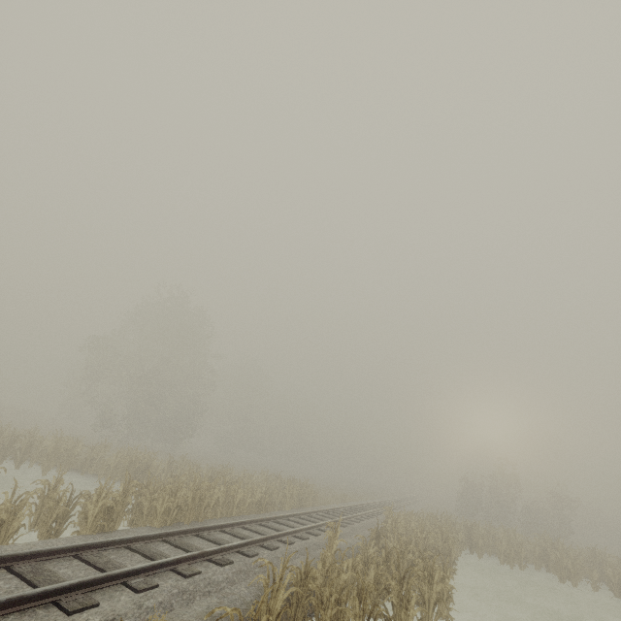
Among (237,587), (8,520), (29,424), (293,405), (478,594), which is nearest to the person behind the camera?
(237,587)

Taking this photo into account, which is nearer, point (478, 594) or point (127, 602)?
point (127, 602)

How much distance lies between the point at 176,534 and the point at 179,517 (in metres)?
3.06

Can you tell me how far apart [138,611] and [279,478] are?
1984 centimetres

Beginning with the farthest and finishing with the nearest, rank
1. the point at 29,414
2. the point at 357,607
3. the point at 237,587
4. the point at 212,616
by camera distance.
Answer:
the point at 29,414 > the point at 237,587 > the point at 357,607 > the point at 212,616

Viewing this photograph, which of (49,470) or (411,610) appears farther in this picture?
(49,470)

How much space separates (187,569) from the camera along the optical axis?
22.6 feet

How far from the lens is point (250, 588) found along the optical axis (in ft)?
23.3

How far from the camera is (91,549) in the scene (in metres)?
6.76

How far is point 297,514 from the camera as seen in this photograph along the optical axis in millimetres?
15203

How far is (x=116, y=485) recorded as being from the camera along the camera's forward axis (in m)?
17.5

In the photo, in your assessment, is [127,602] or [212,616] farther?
[212,616]

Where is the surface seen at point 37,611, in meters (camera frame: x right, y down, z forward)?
(-4.00, 4.41, 4.55)

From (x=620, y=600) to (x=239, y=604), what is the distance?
859 inches

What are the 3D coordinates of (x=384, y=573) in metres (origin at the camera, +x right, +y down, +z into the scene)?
(1.99, 7.05, 8.31)

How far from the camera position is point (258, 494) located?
16.0 meters

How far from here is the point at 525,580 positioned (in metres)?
16.5

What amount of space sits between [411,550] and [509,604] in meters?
5.21
